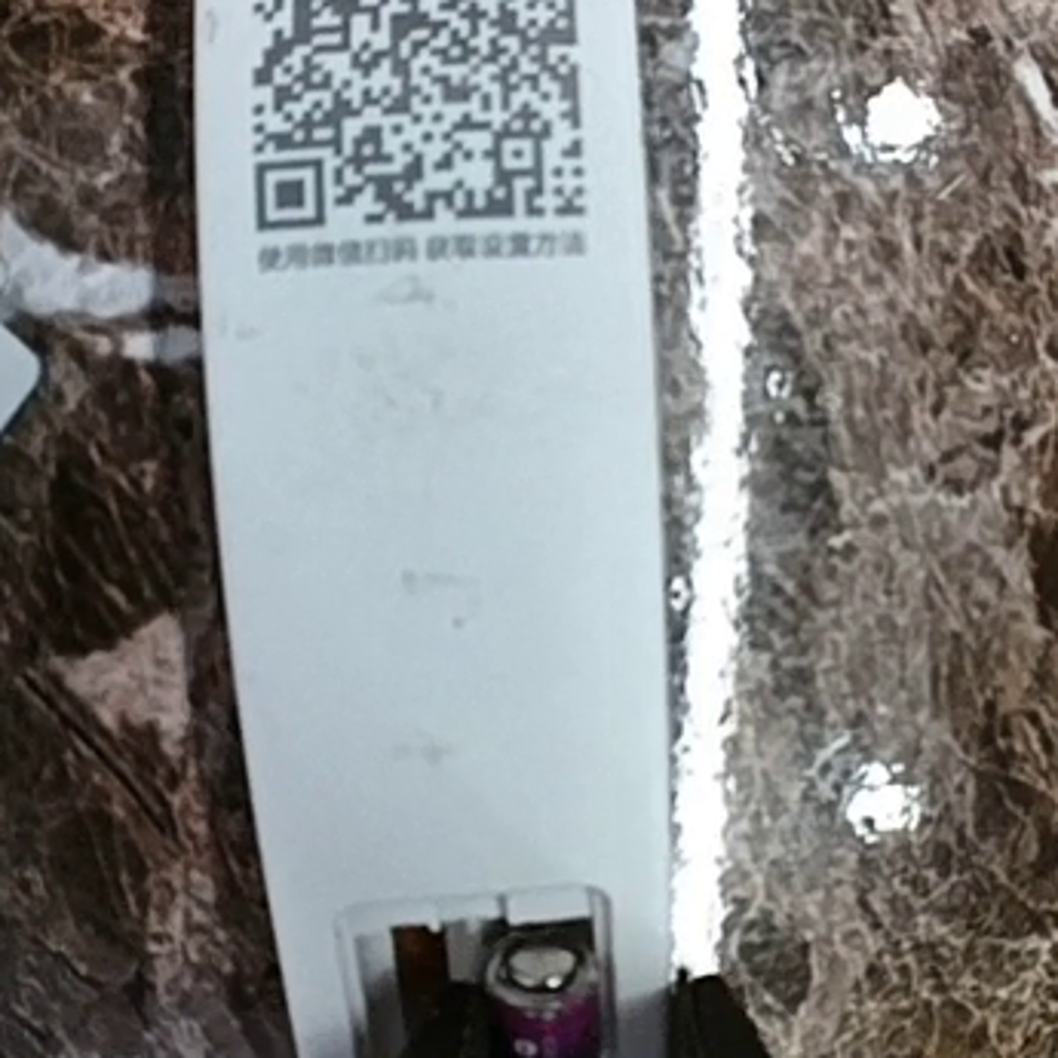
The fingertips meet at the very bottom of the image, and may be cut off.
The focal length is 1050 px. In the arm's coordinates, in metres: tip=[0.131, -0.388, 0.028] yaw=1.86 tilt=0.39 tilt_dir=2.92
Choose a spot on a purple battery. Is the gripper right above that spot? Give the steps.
Purple battery: at (541, 979)
Where the gripper would land: (554, 943)
Gap right in the picture: about -0.005 m
Gap up in the picture: about 0.009 m, after correcting for the viewing angle (in raw pixels, the point is below the landing spot)
Picture right, in the arm's axes = (cos(yaw), sin(yaw)) = (cos(1.86), sin(1.86)) = (-0.285, 0.958)
Picture up, in the arm's axes = (-sin(yaw), cos(yaw)) = (-0.958, -0.285)
Move = gap right * picture right + gap up * picture up = -0.005 * (-0.285, 0.958) + 0.009 * (-0.958, -0.285) = (-0.007, -0.007) m
New position = tip + move = (0.131, -0.388) + (-0.007, -0.007) = (0.124, -0.395) m
Distance to move = sqrt((-0.007)^2 + (-0.007)^2) = 0.010 m
Lined up (within 0.02 m)? 0.010 < 0.02, so yes
